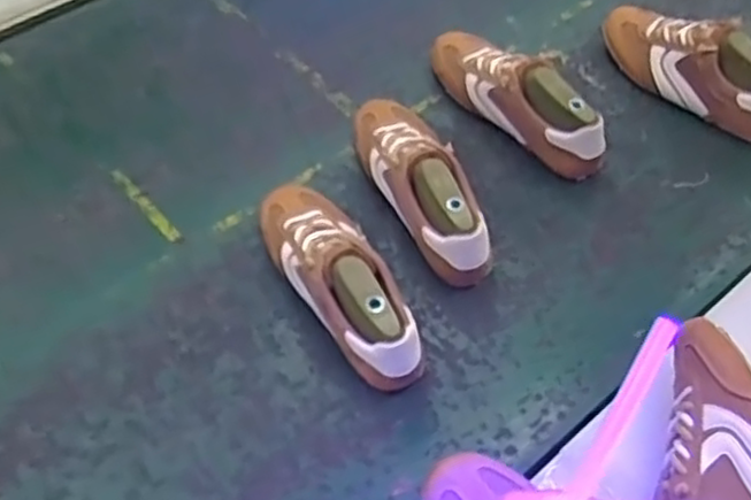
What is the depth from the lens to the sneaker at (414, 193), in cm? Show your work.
Edge pixels: (367, 100), (485, 275)
Actual span across the line of sight: about 22.4 cm
Span in pixels = sqrt((485 - 367)^2 + (275 - 100)^2) = 211 px
Focal length: about 790 px
Distance from the camera = focal length * actual span / span in pixels = 790 * 22.4 / 211 = 83.9 cm
